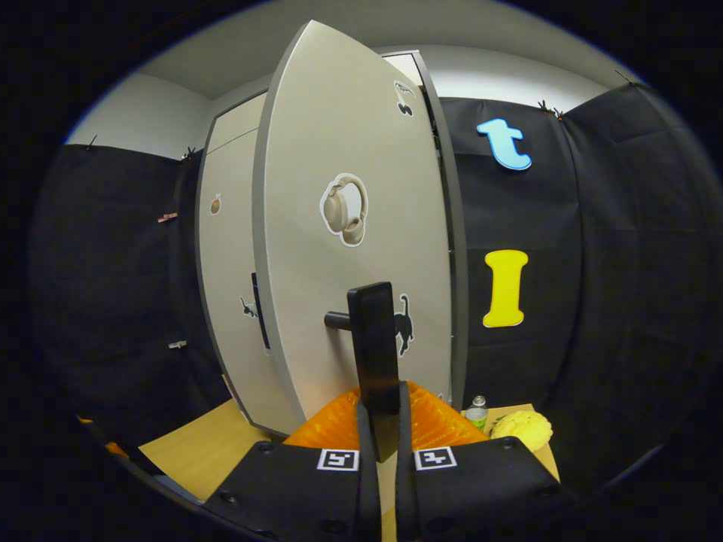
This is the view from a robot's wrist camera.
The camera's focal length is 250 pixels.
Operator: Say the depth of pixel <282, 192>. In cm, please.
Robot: About 11.4 centimetres.
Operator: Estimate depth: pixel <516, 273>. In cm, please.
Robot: About 56.5 centimetres.
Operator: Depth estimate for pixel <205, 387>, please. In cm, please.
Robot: About 89.0 centimetres.
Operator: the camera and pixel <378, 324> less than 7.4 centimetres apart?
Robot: No.
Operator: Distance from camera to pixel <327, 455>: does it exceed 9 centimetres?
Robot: No.
